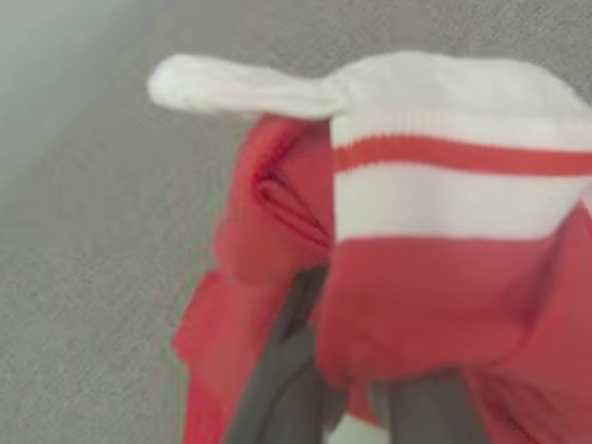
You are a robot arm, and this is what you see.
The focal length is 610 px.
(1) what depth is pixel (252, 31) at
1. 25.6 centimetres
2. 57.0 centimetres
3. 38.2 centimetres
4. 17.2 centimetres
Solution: 3. 38.2 centimetres
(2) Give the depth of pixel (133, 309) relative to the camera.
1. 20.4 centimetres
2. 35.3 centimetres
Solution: 2. 35.3 centimetres
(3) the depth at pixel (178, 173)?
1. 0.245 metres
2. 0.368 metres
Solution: 2. 0.368 metres
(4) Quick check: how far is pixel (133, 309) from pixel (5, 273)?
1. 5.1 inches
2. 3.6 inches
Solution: 2. 3.6 inches
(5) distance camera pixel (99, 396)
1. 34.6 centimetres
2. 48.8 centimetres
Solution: 1. 34.6 centimetres
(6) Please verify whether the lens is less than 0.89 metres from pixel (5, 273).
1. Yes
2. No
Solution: 1. Yes
